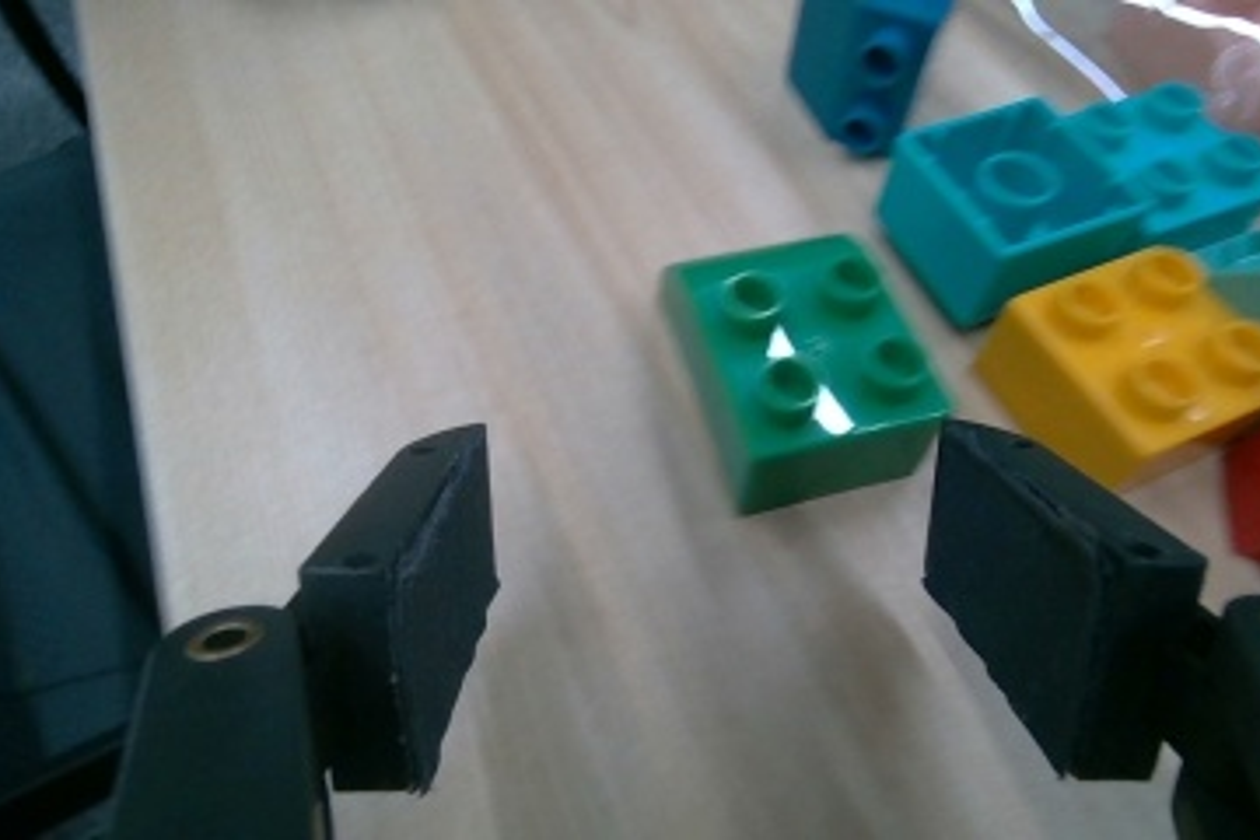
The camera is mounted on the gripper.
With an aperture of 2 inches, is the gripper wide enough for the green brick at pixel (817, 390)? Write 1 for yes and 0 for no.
1

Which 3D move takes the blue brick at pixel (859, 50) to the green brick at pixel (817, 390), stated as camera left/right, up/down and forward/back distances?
0.6 inches left, then 2.6 inches down, then 1.4 inches back

